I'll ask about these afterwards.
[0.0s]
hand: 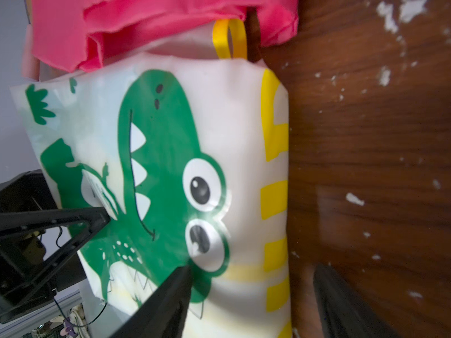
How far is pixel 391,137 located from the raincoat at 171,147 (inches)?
3.6
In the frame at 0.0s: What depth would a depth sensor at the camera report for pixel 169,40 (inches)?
3.7
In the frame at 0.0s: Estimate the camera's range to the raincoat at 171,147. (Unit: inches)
3.6
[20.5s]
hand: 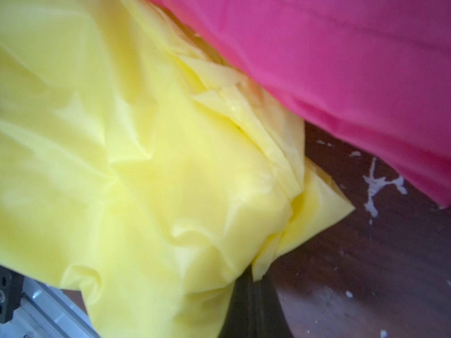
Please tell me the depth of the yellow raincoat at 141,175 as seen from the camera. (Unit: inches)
3.3
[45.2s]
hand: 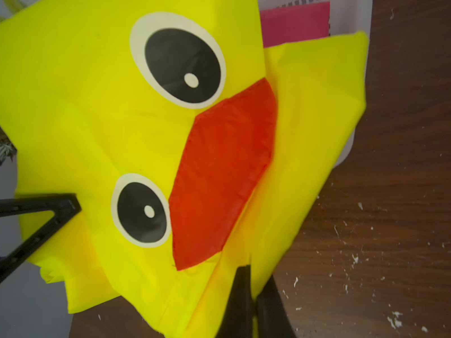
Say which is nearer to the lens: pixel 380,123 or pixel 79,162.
pixel 79,162
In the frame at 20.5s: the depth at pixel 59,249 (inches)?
4.4
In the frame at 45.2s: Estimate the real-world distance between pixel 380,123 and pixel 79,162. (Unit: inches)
14.0
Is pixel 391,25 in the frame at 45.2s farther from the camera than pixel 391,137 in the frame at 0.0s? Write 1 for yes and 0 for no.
1
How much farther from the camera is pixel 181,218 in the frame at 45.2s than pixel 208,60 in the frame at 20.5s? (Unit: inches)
2.4
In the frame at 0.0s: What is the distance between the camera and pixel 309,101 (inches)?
3.4
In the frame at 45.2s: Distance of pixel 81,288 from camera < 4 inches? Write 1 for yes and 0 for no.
0
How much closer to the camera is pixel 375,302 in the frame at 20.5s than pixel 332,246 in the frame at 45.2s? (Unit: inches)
6.4
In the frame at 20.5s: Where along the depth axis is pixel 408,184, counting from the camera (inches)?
3.2
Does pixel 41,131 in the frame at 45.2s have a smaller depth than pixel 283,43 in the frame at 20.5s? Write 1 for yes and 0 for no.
0
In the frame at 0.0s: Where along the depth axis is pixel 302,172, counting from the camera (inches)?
3.7
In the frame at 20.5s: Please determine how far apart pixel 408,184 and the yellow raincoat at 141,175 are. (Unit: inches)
4.8
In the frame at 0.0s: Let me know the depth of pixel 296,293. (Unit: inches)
4.2
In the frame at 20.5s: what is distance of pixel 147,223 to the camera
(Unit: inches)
3.4
